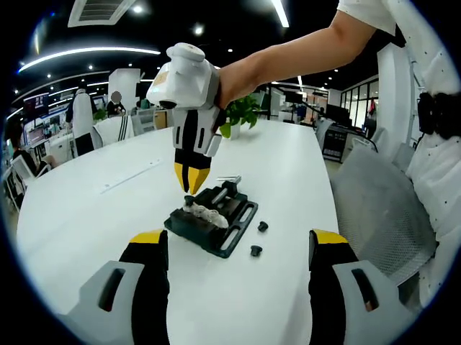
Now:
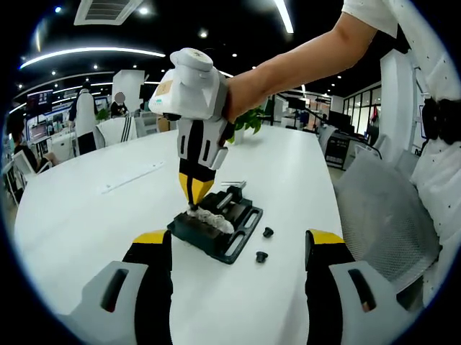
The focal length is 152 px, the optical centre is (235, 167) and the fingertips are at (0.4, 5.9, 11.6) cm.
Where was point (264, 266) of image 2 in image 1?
[259, 260]
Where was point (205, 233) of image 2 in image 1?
[200, 228]
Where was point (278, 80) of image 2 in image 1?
[271, 68]
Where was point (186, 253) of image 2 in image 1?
[182, 248]
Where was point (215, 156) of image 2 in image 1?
[209, 142]
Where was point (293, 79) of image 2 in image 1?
[287, 69]
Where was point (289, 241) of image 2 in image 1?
[285, 235]
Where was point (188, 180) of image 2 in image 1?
[183, 168]
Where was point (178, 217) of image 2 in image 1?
[175, 213]
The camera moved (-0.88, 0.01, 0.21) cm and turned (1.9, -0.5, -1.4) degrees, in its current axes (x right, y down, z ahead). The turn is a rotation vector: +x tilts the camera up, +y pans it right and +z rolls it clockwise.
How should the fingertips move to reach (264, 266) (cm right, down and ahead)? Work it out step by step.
Match in image 1: (259, 260)
Lens distortion: too large to triangulate
Estimated depth: about 19.3 cm
Right of the camera: about 4.4 cm
Down from the camera: about 15.1 cm
From the fingertips = (right, down, depth) - fingertips = (4.4, 15.1, 19.3) - (0.4, 5.9, 11.6) = (4.0, 9.2, 7.7) cm
Between the fingers? no
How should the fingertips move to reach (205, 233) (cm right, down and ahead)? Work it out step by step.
Match in image 1: (200, 228)
Lens distortion: small
Corrected for the turn = (200, 228) rotated by (-1.9, 0.5, 1.4) degrees = (199, 233)
Disparity in x = 199 - 205 = -6 px, too small to triangulate
Estimated depth: about 20.0 cm
Right of the camera: about -4.3 cm
Down from the camera: about 9.5 cm
From the fingertips = (right, down, depth) - fingertips = (-4.3, 9.5, 20.0) - (0.4, 5.9, 11.6) = (-4.7, 3.6, 8.4) cm
Between the fingers? no
